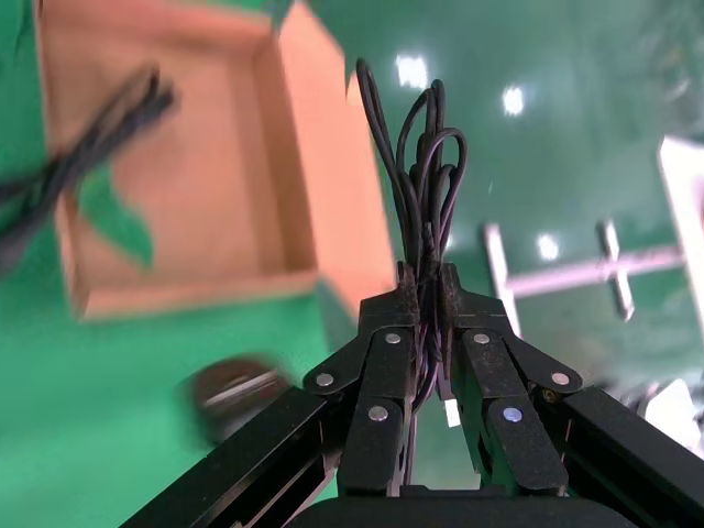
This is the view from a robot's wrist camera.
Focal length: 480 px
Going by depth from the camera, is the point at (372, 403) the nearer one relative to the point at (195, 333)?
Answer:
Yes
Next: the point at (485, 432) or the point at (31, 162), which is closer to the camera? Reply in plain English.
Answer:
In the comparison between the point at (485, 432) and the point at (31, 162), the closer to the camera is the point at (485, 432).
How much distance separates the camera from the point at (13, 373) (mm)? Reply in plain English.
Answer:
The photo places the point at (13, 373) at a depth of 325 mm.
